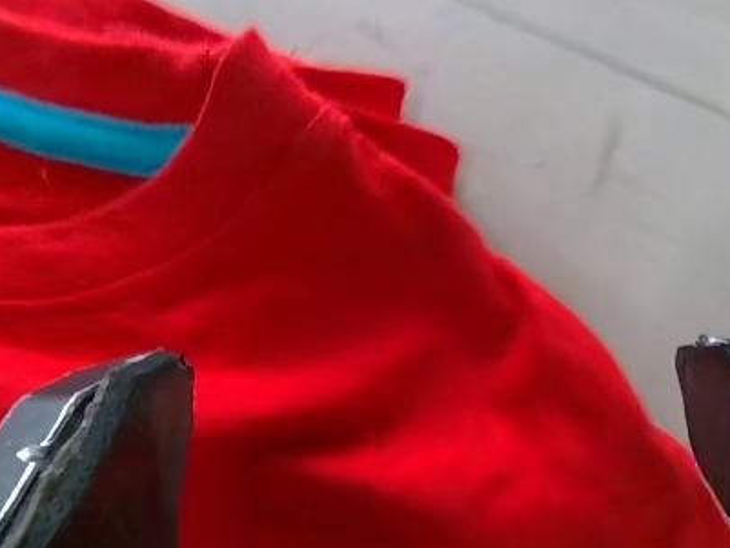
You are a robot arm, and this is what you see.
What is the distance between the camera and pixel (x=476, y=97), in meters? 0.167
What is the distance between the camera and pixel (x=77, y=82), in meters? 0.161
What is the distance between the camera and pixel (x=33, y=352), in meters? 0.146
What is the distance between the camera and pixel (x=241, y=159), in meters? 0.141
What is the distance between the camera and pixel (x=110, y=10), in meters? 0.170
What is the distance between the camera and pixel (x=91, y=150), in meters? 0.158
